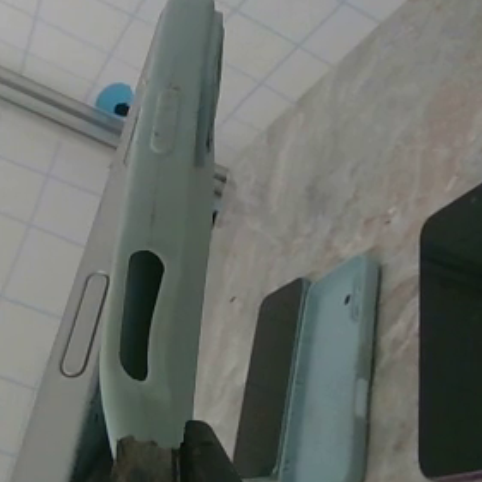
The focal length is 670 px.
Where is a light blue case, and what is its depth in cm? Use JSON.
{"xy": [335, 378], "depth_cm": 41.7}
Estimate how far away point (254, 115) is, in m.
0.768
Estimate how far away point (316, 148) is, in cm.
60.3
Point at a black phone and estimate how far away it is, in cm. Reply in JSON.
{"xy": [278, 378], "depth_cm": 47.4}
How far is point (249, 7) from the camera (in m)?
0.630
